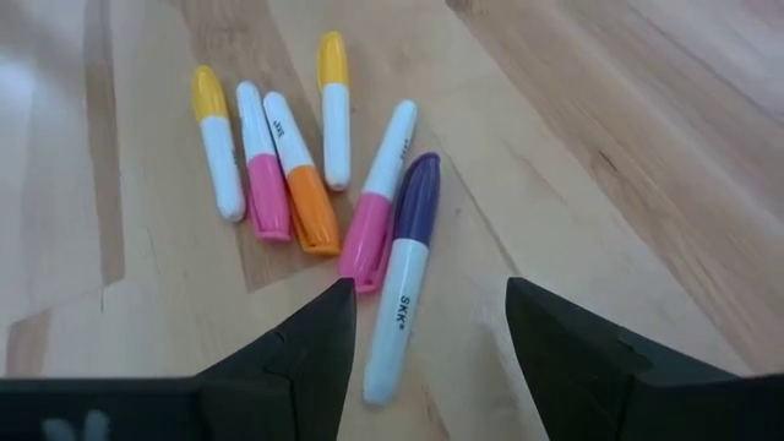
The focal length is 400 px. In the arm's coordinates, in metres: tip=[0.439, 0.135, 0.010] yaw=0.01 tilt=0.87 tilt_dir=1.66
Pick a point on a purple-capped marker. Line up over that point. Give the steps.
Purple-capped marker: at (401, 276)
Where the gripper would land: (432, 314)
Error right in the image: about -0.010 m
Error up in the image: about 0.010 m
Image right, in the arm's axes = (cos(yaw), sin(yaw)) = (cos(0.01), sin(0.01)) = (1.000, 0.010)
Image up, in the arm's axes = (-sin(yaw), cos(yaw)) = (-0.010, 1.000)
Move = error right * image right + error up * image up = -0.010 * (1.000, 0.010) + 0.010 * (-0.010, 1.000) = (-0.010, 0.010) m
Target = tip + move = (0.439, 0.135) + (-0.010, 0.010) = (0.429, 0.145) m
Distance to move = sqrt((-0.010)^2 + 0.010^2) = 0.014 m
Lined up before the move (within 0.02 m)? 0.014 < 0.02, so yes
